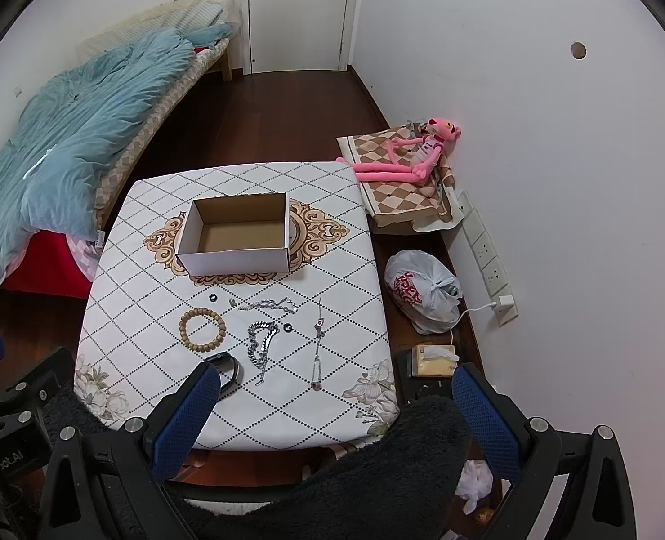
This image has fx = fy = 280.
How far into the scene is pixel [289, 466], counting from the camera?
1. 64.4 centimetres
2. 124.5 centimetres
1.

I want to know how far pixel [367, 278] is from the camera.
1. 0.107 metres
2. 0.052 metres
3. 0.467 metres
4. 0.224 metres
3.

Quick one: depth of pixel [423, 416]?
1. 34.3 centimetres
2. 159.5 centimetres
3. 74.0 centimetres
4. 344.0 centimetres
1.

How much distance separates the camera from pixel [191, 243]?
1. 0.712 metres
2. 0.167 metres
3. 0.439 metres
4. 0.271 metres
3.

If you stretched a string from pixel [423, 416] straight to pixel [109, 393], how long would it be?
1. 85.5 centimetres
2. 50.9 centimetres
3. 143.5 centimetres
2.

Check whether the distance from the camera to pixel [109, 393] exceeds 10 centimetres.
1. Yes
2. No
1.

